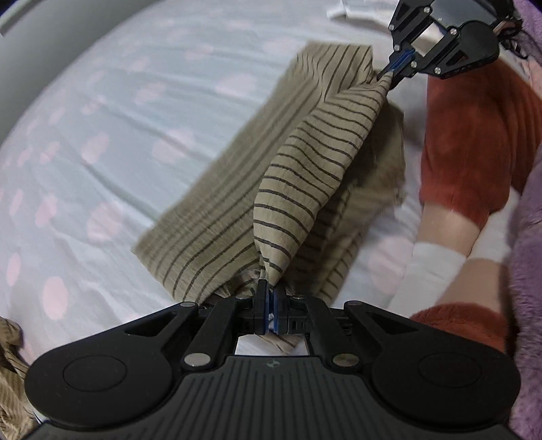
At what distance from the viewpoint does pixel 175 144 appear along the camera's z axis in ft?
1.001

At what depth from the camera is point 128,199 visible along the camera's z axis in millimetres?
283

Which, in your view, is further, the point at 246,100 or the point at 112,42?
the point at 112,42

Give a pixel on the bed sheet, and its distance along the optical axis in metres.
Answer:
[102, 135], 0.350 metres

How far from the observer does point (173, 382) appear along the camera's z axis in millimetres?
49

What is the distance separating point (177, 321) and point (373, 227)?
0.205 metres

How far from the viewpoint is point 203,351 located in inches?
2.51

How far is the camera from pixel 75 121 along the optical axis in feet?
1.311

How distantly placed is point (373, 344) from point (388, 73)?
0.267 meters

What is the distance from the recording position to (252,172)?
259 mm

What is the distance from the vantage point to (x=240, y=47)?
39.1 centimetres

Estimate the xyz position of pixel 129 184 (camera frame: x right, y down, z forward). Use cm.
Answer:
(-18.9, -5.5, 29.2)

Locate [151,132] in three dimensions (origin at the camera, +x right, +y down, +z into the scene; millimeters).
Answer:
(-180, -140, 325)

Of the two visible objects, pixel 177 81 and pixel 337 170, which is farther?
pixel 177 81

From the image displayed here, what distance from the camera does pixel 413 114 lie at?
0.909ft

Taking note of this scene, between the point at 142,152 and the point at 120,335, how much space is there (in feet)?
1.031

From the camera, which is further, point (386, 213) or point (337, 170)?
point (386, 213)

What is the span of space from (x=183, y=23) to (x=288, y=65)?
1.518 ft
